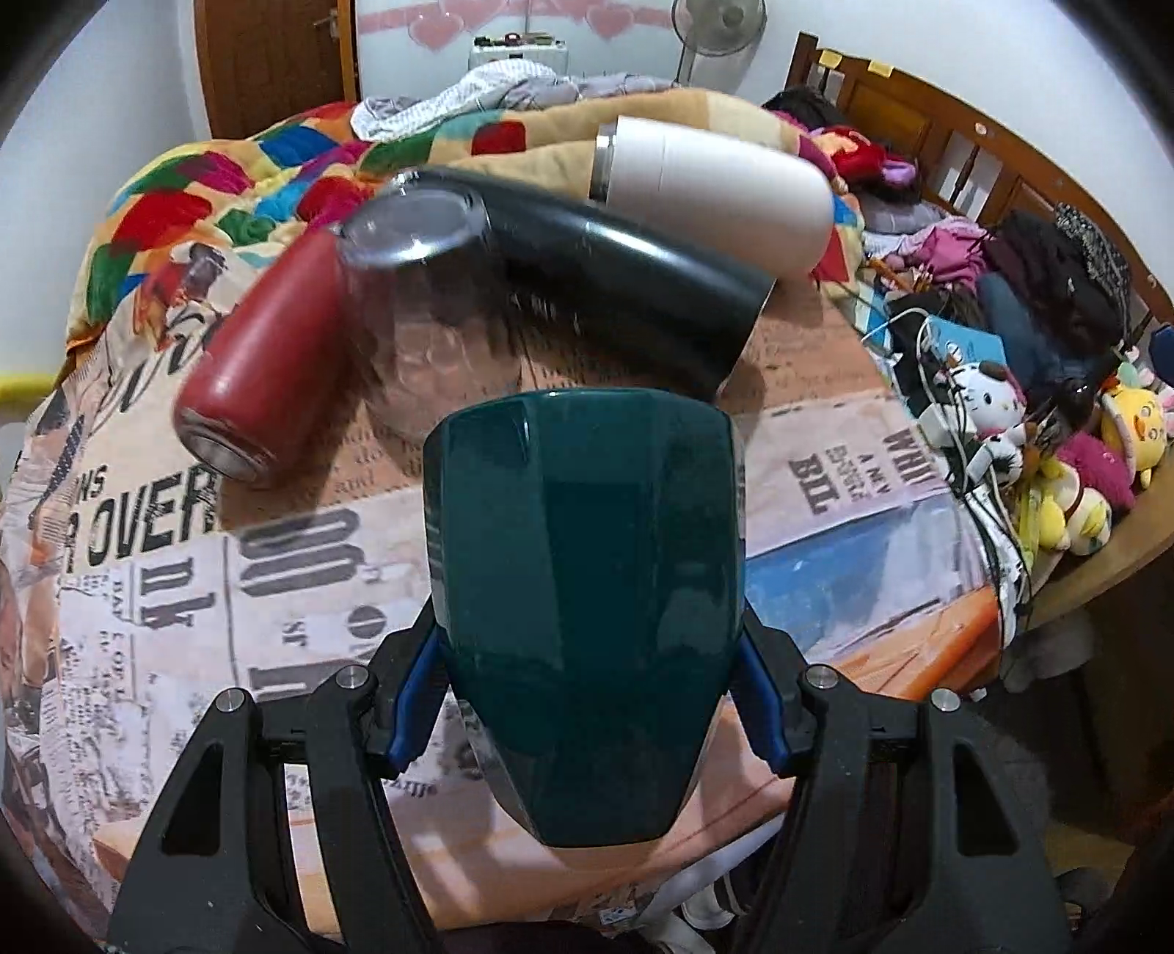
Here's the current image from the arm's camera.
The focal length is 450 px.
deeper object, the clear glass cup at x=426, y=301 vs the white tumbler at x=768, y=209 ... The white tumbler
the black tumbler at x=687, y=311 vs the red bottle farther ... The black tumbler
